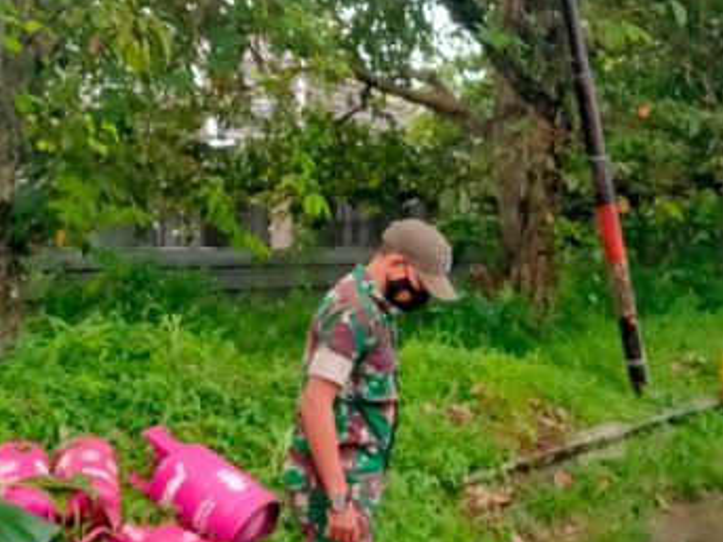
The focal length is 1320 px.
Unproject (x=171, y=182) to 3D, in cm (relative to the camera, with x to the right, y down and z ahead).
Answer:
(-130, -61, 933)

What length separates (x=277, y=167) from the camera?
10824 millimetres

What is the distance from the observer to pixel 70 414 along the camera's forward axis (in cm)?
631

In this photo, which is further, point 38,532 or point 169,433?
point 169,433

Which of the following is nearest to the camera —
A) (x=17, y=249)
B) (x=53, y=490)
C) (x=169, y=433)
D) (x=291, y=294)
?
(x=53, y=490)

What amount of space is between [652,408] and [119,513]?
18.4 feet

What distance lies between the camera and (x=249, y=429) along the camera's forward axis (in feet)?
22.2

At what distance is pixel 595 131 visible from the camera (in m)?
9.53

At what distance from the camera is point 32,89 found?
737cm

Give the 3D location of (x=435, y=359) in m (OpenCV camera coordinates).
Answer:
(0.52, 0.62, 9.26)

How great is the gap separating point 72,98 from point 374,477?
12.7ft

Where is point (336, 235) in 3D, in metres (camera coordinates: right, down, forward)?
(-0.29, -0.43, 16.04)

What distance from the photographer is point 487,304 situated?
1146 cm

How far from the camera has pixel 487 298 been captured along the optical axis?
1204cm

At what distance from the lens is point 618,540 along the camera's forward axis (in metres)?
6.95

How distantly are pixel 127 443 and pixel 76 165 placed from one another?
1.87m

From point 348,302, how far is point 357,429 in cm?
43

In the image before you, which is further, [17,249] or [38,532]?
[17,249]

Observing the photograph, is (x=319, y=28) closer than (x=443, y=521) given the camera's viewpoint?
No

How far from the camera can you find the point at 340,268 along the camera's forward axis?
1554 cm

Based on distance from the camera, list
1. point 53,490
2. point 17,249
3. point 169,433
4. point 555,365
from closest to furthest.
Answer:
point 53,490 → point 169,433 → point 17,249 → point 555,365

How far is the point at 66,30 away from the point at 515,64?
521cm

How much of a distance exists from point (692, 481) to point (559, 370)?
209 cm
